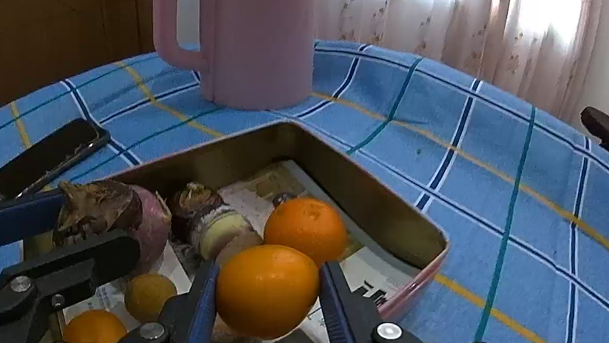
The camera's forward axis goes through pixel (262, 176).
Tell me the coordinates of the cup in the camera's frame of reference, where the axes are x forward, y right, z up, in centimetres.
(32.0, -1.4, 13.2)
